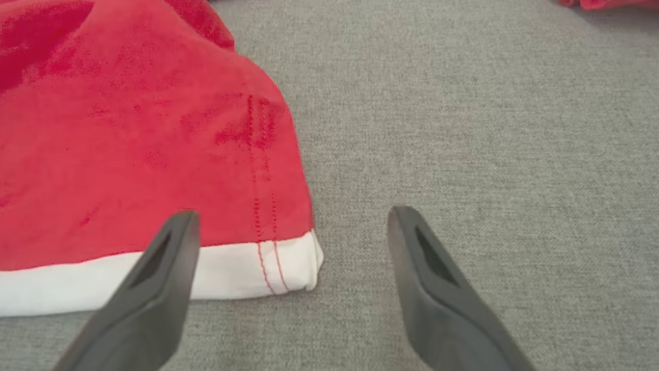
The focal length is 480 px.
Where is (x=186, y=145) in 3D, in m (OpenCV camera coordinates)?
(-0.054, -0.016, 0.180)

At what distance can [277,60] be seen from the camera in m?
0.24

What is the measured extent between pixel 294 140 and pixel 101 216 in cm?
7.5

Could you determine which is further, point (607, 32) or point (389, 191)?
point (607, 32)

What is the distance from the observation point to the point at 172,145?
0.18 metres

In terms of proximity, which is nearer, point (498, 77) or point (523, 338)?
point (523, 338)

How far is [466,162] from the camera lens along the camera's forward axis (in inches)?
7.21

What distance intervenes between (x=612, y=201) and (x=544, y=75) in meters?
0.08

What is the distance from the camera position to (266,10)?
279mm

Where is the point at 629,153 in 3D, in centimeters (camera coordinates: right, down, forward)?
(11.6, -1.2, 18.6)

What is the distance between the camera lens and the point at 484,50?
0.24m

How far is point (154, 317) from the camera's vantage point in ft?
0.27

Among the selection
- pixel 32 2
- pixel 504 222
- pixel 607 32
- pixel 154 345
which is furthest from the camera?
pixel 607 32

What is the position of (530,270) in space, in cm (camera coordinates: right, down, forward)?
(6.3, 2.7, 15.0)

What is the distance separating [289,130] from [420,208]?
0.189 feet

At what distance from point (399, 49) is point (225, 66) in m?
0.10

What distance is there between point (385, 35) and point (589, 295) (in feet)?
0.54

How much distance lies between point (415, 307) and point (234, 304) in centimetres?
7.0

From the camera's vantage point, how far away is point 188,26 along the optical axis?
20.1cm

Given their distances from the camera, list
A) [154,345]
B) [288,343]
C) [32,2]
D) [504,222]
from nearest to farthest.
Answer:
[154,345], [288,343], [504,222], [32,2]

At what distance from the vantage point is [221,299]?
0.14 m

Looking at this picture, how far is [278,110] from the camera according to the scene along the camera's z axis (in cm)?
18.5

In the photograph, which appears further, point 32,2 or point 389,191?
point 32,2
